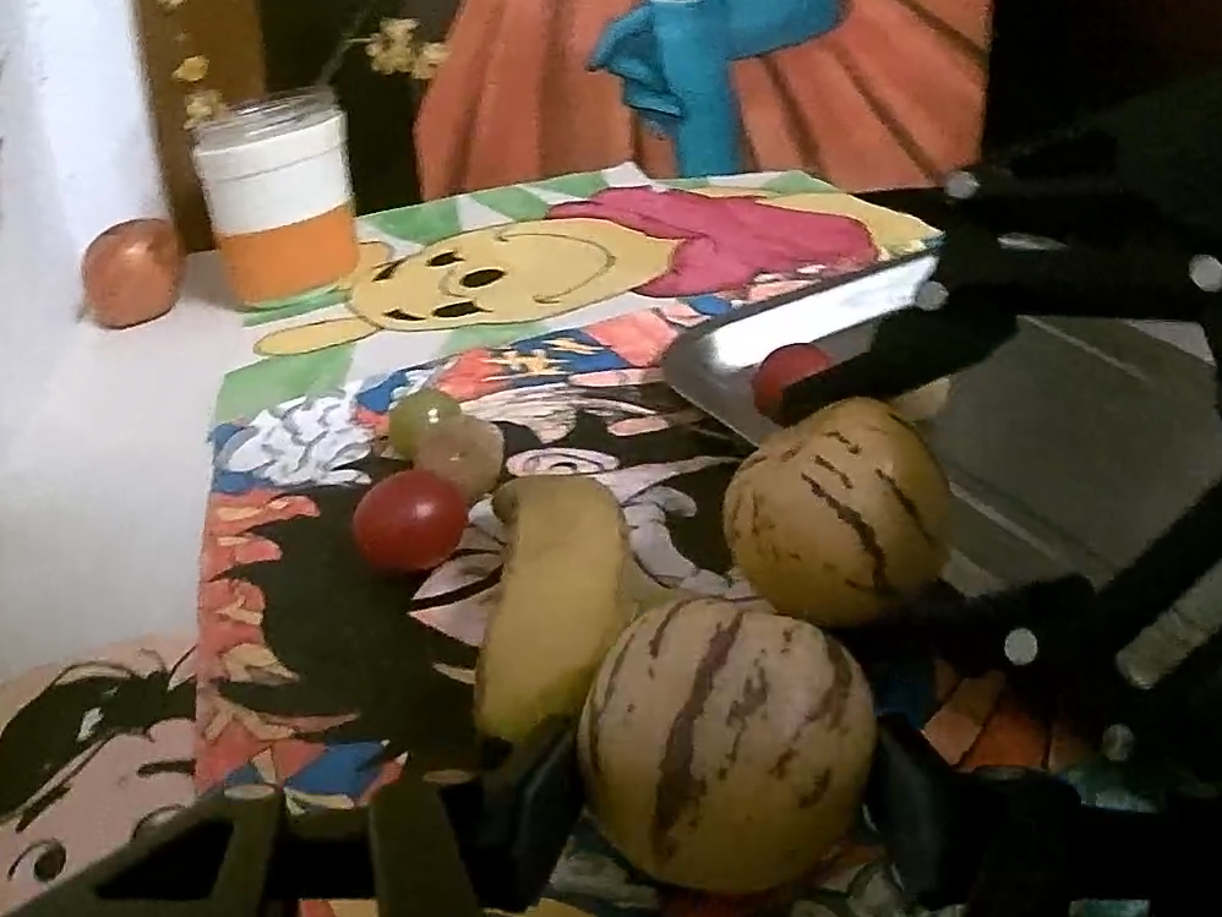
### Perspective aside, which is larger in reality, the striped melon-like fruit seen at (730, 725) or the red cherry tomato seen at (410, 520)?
the striped melon-like fruit

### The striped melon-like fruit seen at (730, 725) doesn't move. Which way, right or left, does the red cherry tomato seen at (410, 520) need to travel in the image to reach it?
right

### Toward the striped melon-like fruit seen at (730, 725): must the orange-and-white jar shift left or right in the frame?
right

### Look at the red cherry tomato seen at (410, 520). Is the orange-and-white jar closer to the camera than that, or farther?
farther

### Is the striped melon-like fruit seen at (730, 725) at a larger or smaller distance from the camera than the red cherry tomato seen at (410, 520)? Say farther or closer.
closer

